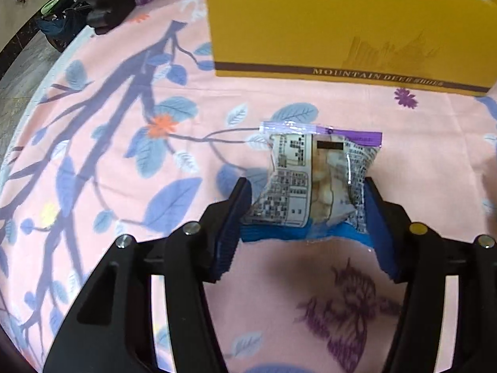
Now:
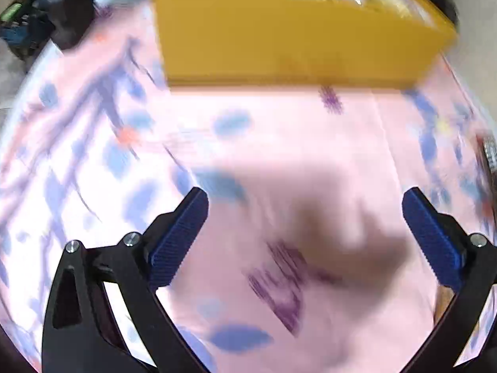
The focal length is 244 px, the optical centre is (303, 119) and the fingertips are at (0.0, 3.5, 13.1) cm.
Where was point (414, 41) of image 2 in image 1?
[495, 31]
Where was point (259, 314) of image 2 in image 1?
[308, 352]
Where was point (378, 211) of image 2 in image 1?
[457, 225]
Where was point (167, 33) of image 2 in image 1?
[218, 4]
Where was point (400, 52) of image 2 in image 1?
[482, 48]
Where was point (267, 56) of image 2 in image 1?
[332, 39]
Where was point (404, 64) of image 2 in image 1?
[483, 63]
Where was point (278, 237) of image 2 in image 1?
[345, 259]
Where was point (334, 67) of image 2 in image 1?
[406, 61]
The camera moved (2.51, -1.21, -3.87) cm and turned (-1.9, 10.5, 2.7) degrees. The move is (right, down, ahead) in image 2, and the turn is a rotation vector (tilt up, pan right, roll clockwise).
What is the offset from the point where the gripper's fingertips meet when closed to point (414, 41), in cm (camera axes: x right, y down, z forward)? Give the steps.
In image 1: (495, 31)
Lens distortion: too large to triangulate
Depth by eye: about 24.2 cm
Right of the camera: about 12.4 cm
Down from the camera: about -8.7 cm
From the fingertips = (right, down, depth) - fingertips = (12.4, -8.7, 24.2) - (0.0, 3.5, 13.1) = (12.4, -12.2, 11.1) cm
Between the fingers? no
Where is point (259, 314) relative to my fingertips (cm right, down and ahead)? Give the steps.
In image 1: (308, 352)
Lens distortion: too large to triangulate
Depth by eye: about 13.6 cm
Right of the camera: about -3.3 cm
Down from the camera: about 14.5 cm
From the fingertips = (right, down, depth) - fingertips = (-3.3, 14.5, 13.6) - (0.0, 3.5, 13.1) = (-3.3, 11.0, 0.5) cm
Between the fingers? no
